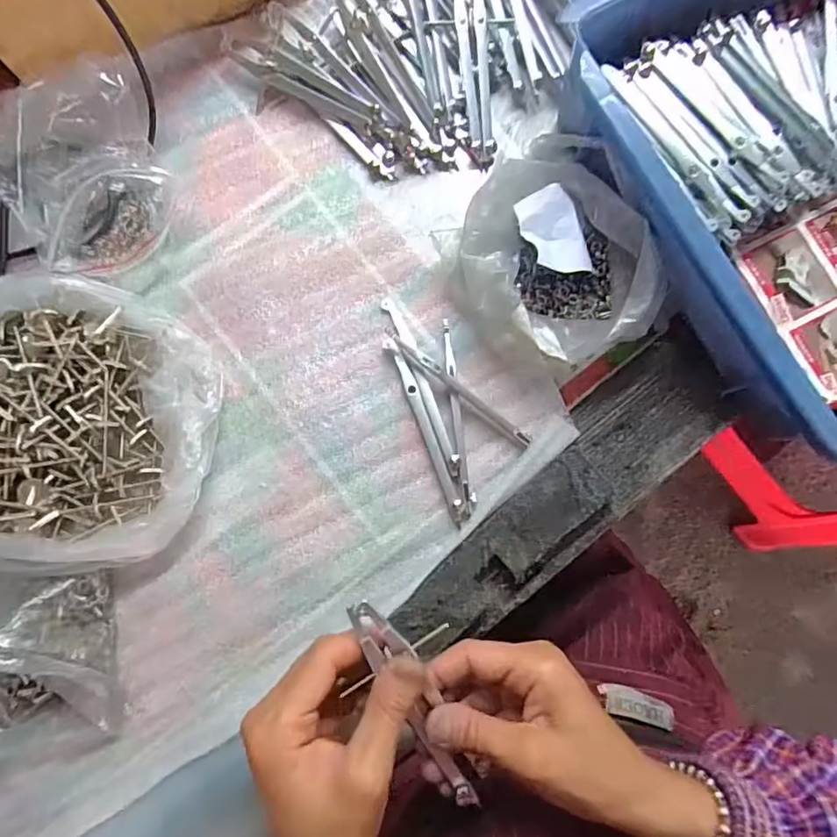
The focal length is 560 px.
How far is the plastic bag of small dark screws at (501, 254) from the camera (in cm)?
34.7
